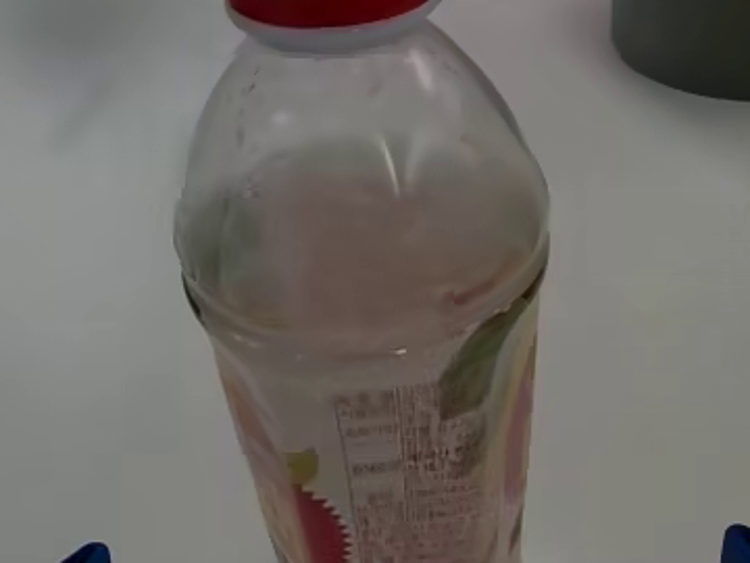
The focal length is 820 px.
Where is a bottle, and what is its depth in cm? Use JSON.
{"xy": [363, 249], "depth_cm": 12.2}
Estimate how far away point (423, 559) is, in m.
0.174
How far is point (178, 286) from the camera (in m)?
0.361
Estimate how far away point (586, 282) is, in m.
0.356
